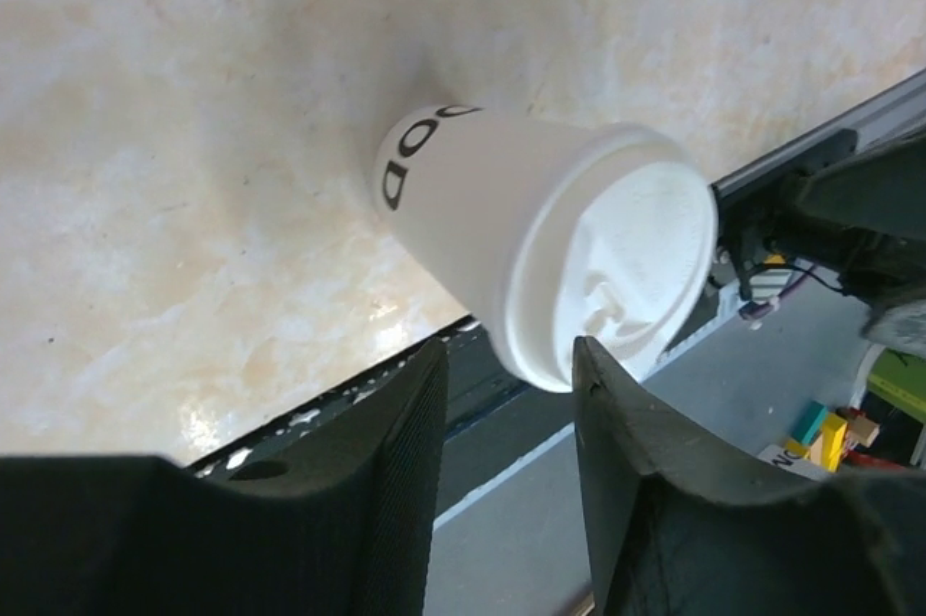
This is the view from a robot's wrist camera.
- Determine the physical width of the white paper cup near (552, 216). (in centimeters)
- 8.1 cm
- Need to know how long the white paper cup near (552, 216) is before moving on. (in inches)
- 4.5 in
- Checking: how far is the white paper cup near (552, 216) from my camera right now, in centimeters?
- 17.3 cm
